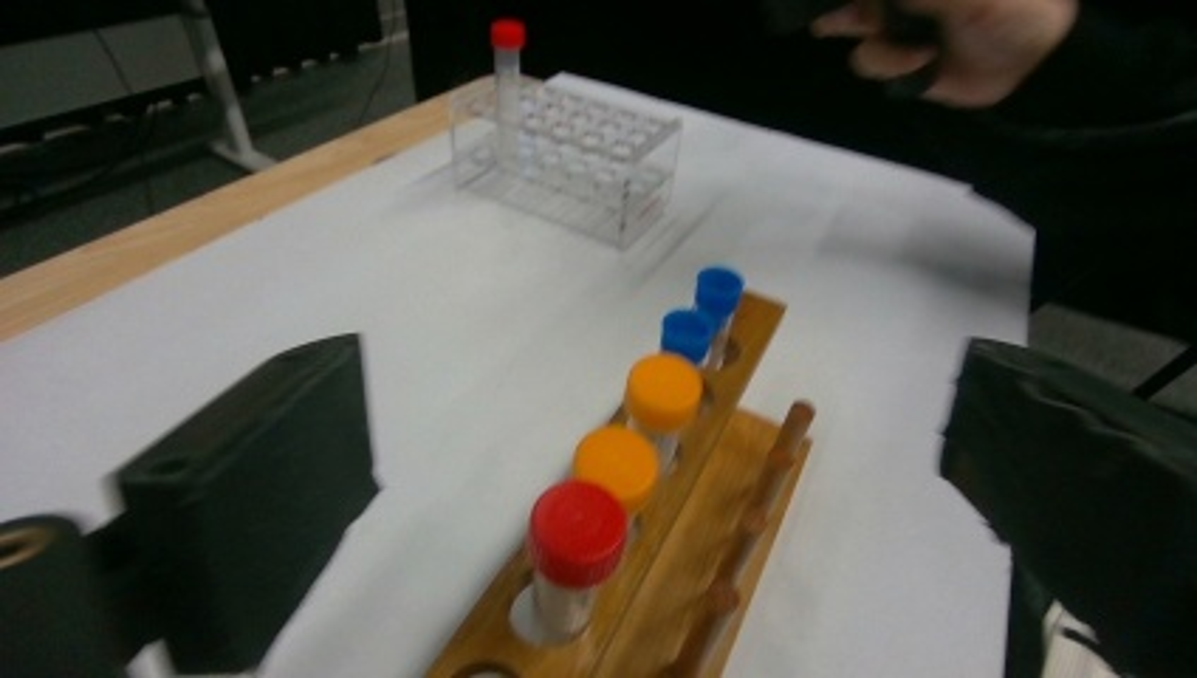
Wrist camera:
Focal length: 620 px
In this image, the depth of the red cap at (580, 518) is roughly 5.1 in.
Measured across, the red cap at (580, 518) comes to 0.8 in.
